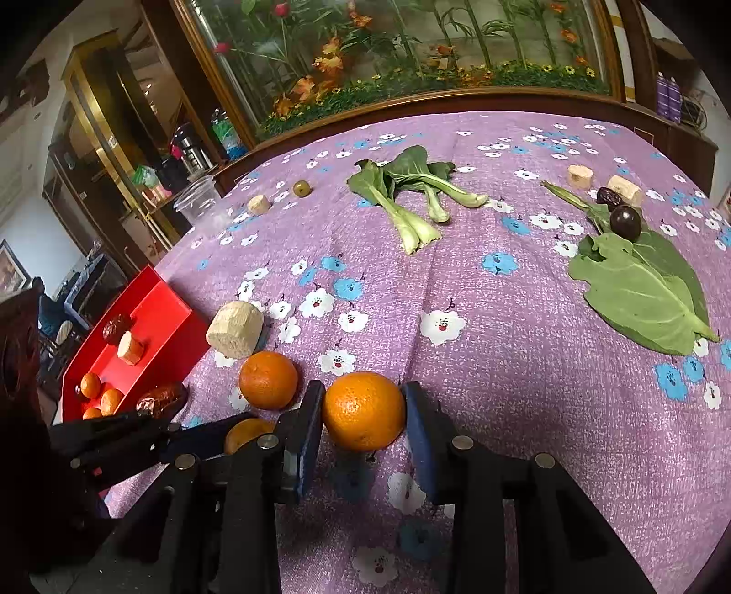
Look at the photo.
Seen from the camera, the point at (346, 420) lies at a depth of 101 mm.
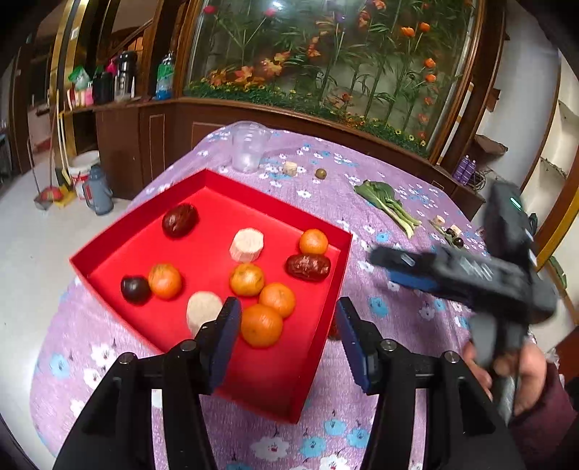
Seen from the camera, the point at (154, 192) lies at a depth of 295 mm.
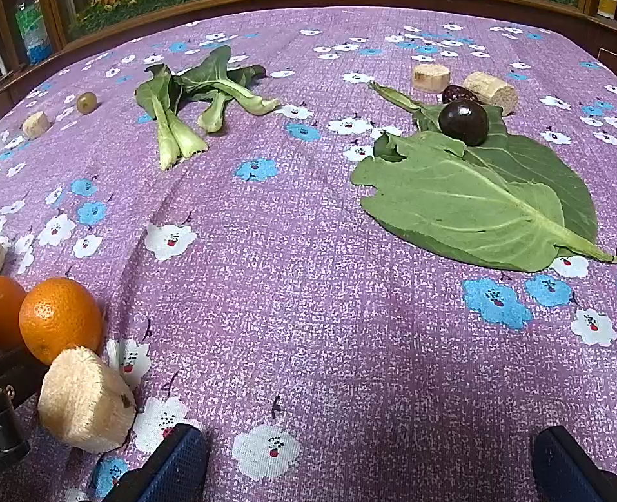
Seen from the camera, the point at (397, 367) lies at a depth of 121 mm.
